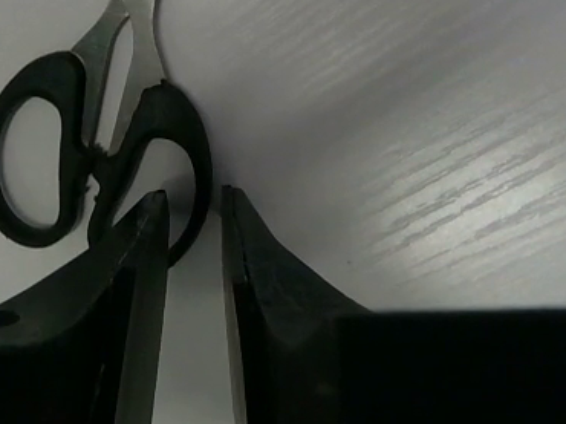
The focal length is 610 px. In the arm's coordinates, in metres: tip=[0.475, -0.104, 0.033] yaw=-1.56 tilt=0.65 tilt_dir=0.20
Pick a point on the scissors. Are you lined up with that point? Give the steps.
Scissors: at (156, 110)
Spot straight below the gripper: (194, 202)
Offset right in the image ≈ -0.008 m
Offset up in the image ≈ 0.023 m
Image right, in the arm's axes = (cos(yaw), sin(yaw)) = (cos(-1.56), sin(-1.56)) = (0.011, -1.000)
Image up, in the arm's axes = (-sin(yaw), cos(yaw)) = (1.000, 0.011)
Move = offset right × image right + offset up × image up = -0.008 × (0.011, -1.000) + 0.023 × (1.000, 0.011) = (0.023, 0.008) m
Goal = tip + move = (0.475, -0.104) + (0.023, 0.008) = (0.498, -0.096) m
Length of the move = √(0.023² + 0.008²) = 0.024 m
Lined up (within 0.02 m)? 0.024 ≥ 0.02, so no
